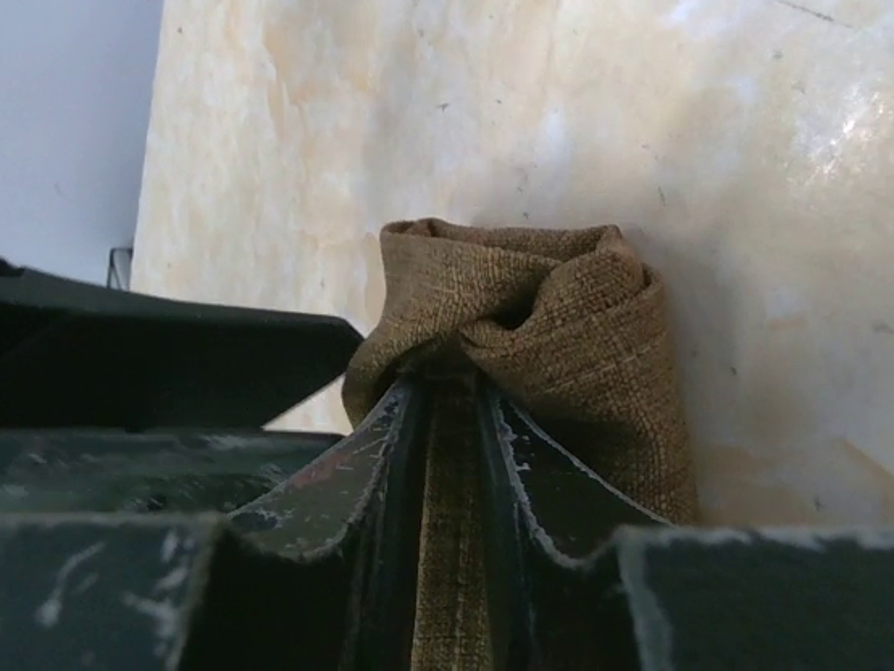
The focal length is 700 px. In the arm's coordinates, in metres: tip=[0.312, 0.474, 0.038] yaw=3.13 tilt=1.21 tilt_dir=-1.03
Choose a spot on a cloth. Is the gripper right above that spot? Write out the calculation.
Cloth: pixel (528, 304)
Where the gripper would land: (517, 381)
Gap right in the picture ≈ 0.032 m
Gap up in the picture ≈ 0.016 m
Picture right, in the arm's axes = (cos(yaw), sin(yaw)) = (cos(3.13), sin(3.13)) = (-1.000, 0.012)
Picture up, in the arm's axes = (-sin(yaw), cos(yaw)) = (-0.012, -1.000)
Move = gap right * picture right + gap up * picture up = 0.032 * (-1.000, 0.012) + 0.016 * (-0.012, -1.000) = (-0.032, -0.016) m
Goal = tip + move = (0.312, 0.474) + (-0.032, -0.016) = (0.280, 0.458) m
Distance to move = sqrt((-0.032)^2 + (-0.016)^2) = 0.036 m
Lined up (within 0.02 m)? 0.036 >= 0.02, so no
